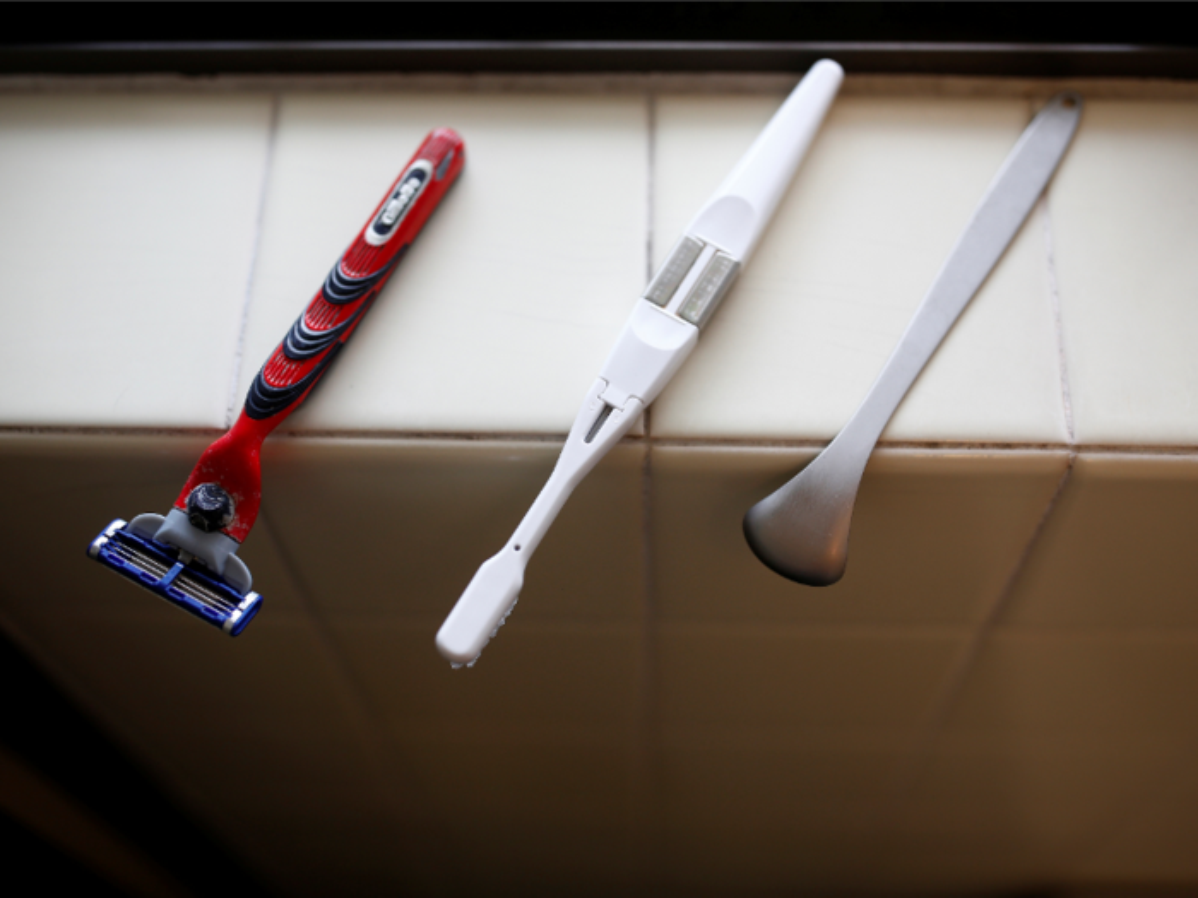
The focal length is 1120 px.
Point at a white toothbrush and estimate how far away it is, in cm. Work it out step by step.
Position in the image: (652, 348)
Opposite edges: (447, 655), (832, 65)
Size in the image = sqrt((832 - 447)^2 + (655 - 65)^2) = 705 px
Physical size ≈ 17.9 cm
Depth = focal length * physical size / size in the image = 1120 * 17.9 / 705 = 28.4 cm
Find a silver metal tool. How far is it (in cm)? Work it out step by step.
Position in the image: (837, 472)
Opposite edges: (779, 572), (1073, 96)
Size in the image = sqrt((1073 - 779)^2 + (572 - 96)^2) = 559 px
Physical size ≈ 14.2 cm
Depth = focal length * physical size / size in the image = 1120 * 14.2 / 559 = 28.5 cm
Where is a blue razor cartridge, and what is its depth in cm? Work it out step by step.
Position in the image: (175, 578)
Opposite edges: (96, 537), (252, 618)
Size in the image = sqrt((252 - 96)^2 + (618 - 537)^2) = 176 px
Physical size ≈ 4.3 cm
Depth = focal length * physical size / size in the image = 1120 * 4.3 / 176 = 27.4 cm
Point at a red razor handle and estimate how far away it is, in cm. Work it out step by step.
Position in the image: (326, 327)
Opposite edges: (185, 508), (456, 132)
Size in the image = sqrt((456 - 185)^2 + (508 - 132)^2) = 463 px
Physical size ≈ 12.0 cm
Depth = focal length * physical size / size in the image = 1120 * 12.0 / 463 = 29.0 cm
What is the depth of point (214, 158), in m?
0.327
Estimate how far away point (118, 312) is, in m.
0.304
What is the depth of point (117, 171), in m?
0.326
